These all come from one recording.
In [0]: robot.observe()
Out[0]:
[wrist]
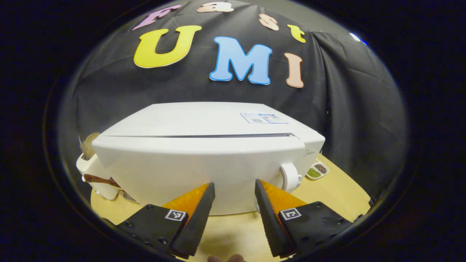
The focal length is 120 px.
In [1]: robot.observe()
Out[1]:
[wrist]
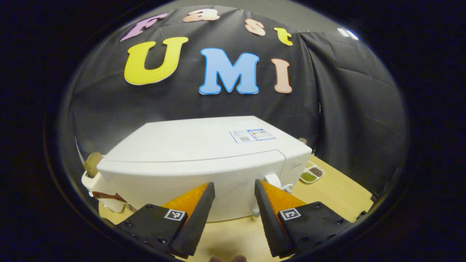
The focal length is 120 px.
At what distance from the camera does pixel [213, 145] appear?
21.4 centimetres

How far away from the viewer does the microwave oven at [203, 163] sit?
16.0 centimetres

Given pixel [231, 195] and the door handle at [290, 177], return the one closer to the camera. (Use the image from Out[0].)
The door handle at [290, 177]

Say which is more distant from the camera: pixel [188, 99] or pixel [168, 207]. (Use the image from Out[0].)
Pixel [188, 99]

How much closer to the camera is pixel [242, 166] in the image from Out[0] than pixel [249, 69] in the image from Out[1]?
45.7 centimetres

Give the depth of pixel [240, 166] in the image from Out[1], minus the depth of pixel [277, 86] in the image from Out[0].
-49.3 centimetres

